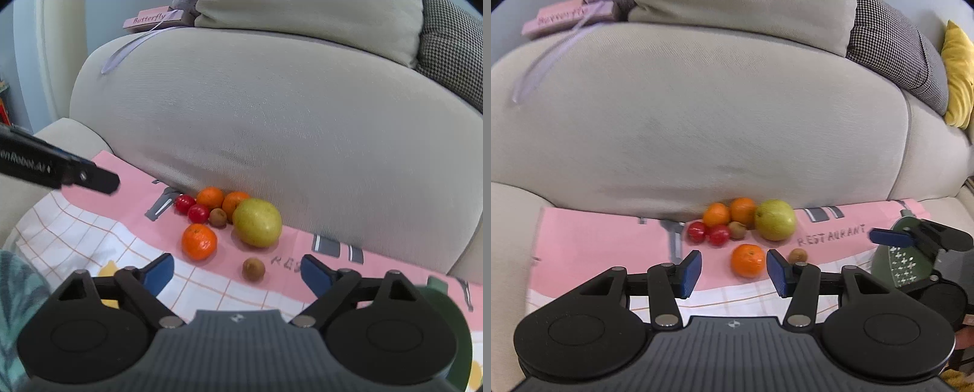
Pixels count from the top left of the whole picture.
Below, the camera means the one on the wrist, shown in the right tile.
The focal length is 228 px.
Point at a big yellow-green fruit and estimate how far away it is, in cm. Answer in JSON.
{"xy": [774, 219], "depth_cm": 31.4}
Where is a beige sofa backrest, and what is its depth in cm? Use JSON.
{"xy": [702, 120], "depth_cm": 29.0}
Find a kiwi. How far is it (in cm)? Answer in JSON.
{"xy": [737, 230], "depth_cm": 32.7}
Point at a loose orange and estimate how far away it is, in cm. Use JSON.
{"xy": [747, 261], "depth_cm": 27.3}
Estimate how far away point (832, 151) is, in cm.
37.3
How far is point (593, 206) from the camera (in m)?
0.302
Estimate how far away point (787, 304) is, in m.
0.273
